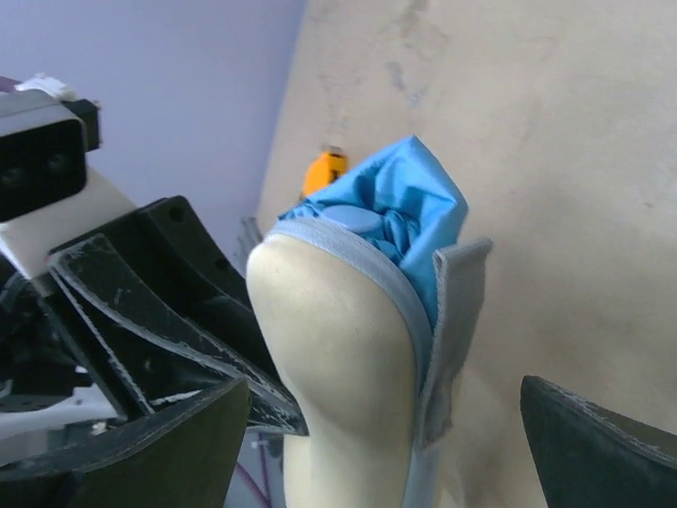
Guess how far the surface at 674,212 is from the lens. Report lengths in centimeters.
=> approx. 16.5 centimeters
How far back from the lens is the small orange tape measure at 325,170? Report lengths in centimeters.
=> approx. 43.1 centimeters
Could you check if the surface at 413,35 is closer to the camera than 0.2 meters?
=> nope
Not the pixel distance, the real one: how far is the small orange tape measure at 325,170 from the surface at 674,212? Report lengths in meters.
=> approx. 0.306 meters
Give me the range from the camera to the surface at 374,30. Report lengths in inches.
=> approx. 16.2 inches
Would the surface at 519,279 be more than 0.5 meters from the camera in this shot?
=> nope
